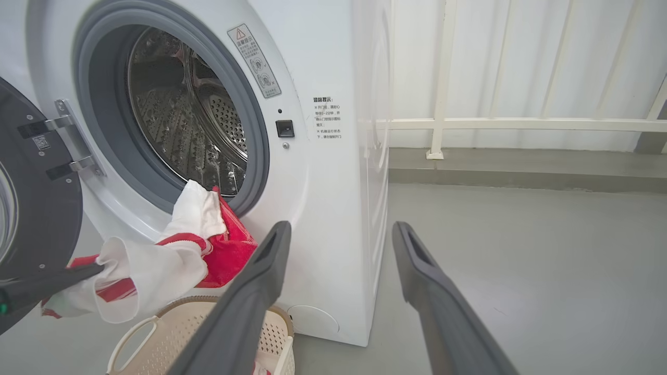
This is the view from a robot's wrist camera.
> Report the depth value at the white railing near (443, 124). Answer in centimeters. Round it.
105
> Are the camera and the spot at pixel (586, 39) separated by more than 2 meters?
no
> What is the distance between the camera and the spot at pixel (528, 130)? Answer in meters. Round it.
1.08
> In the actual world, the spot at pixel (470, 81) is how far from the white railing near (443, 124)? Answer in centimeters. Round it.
20
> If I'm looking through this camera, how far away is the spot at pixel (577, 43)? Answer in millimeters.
865
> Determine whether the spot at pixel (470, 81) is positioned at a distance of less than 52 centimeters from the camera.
no
